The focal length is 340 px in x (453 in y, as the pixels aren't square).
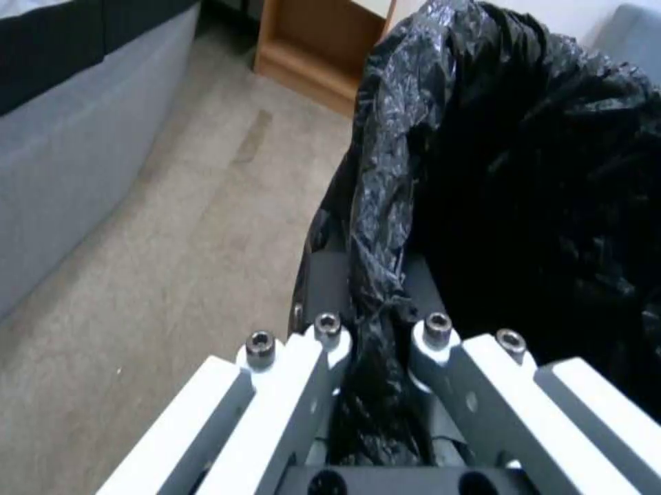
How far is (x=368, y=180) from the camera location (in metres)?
0.109

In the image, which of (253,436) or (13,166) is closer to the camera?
(253,436)

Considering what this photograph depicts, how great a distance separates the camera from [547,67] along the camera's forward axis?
6.29 inches

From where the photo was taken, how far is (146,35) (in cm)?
59.7

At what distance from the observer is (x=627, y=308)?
0.194 metres

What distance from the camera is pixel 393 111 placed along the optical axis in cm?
11.8

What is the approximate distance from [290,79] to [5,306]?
3.116 ft

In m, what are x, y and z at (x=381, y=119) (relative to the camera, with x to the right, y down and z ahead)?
(0.017, -0.033, 0.116)

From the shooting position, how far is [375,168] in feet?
0.363

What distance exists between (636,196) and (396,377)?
0.178m

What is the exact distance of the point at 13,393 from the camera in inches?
14.70

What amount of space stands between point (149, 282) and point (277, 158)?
0.446 meters

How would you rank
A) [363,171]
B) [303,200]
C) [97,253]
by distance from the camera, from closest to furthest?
1. [363,171]
2. [97,253]
3. [303,200]

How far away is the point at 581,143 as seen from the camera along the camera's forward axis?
17.7 centimetres

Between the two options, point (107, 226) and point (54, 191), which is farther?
point (107, 226)

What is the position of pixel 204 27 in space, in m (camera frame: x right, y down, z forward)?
(-0.475, -0.607, 1.238)

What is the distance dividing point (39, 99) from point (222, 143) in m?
0.443

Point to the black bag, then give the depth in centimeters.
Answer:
[385,275], 10.1 centimeters
